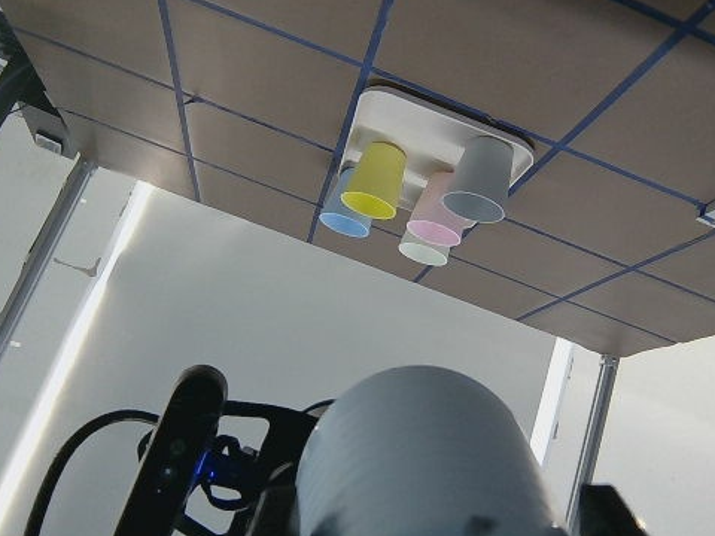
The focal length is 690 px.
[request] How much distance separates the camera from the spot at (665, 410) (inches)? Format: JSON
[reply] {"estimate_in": 89.2}
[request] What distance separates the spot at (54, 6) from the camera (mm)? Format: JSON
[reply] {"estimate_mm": 873}
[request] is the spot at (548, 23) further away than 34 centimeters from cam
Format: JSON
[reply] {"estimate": true}
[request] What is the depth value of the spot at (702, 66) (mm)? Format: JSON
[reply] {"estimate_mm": 588}
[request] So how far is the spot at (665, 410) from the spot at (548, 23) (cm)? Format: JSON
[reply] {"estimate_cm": 199.7}
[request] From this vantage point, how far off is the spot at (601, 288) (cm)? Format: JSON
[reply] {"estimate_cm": 116.4}
